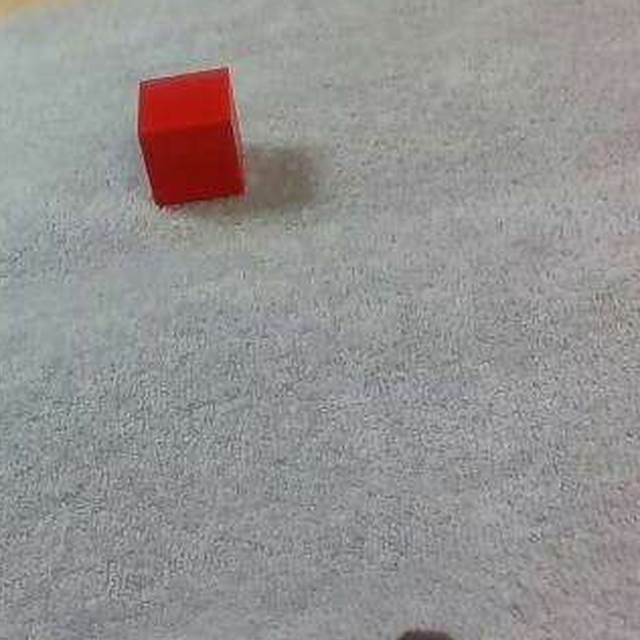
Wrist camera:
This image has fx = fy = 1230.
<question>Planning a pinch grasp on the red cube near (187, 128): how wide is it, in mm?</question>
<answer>around 40 mm</answer>
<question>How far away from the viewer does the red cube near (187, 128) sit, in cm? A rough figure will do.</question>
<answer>around 50 cm</answer>
